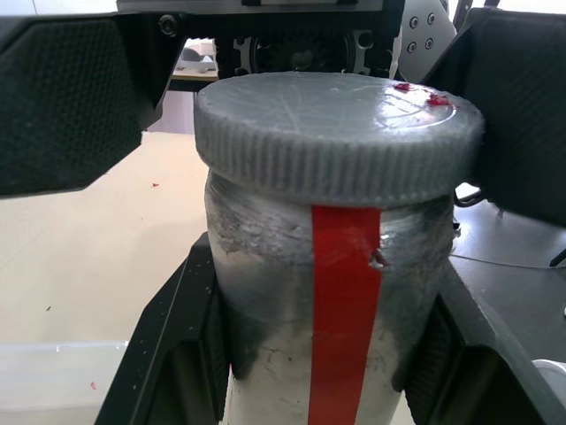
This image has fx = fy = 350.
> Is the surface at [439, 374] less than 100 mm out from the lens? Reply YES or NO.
YES
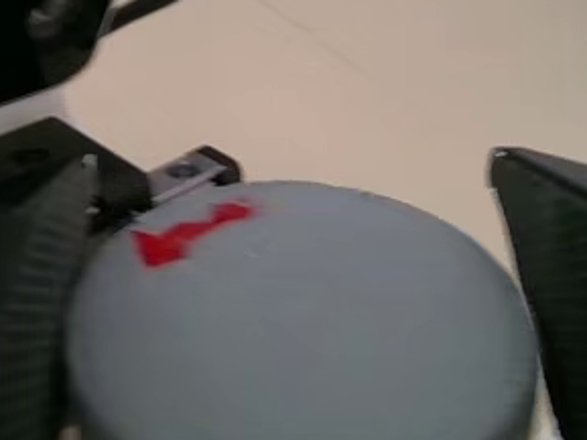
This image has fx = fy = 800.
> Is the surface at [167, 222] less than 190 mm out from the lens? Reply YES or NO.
YES
